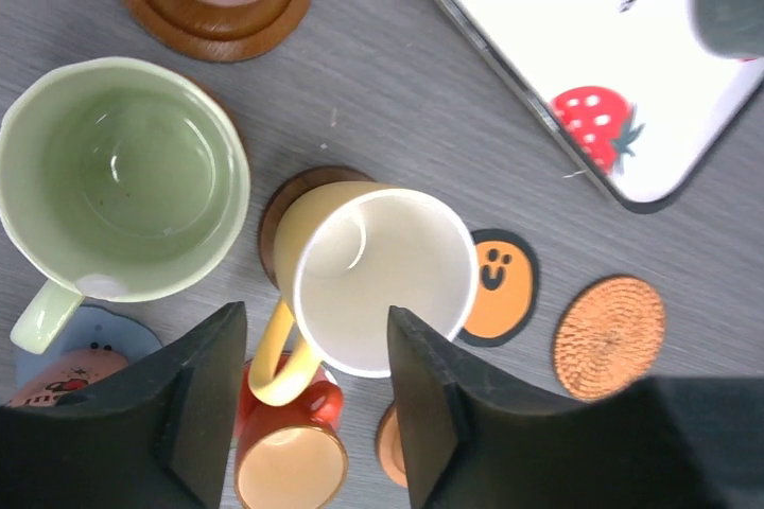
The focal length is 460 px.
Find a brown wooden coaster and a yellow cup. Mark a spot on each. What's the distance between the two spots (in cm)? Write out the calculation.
Brown wooden coaster: pixel (609, 334), depth ≈ 36.5 cm
Yellow cup: pixel (375, 251), depth ≈ 27.3 cm
Offset in the image plane ≈ 20.9 cm
Depth offset = 36.5 − 27.3 = 9.2 cm
Total distance = √(offset in the image plane² + depth offset²) = √(20.9² + 9.2²) = 22.8 cm
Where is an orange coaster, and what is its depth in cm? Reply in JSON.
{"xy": [387, 445], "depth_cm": 33.2}
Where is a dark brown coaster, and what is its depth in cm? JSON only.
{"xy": [322, 175], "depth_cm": 27.3}
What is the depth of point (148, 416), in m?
0.065
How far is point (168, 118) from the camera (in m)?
0.239
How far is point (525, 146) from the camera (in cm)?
31.2
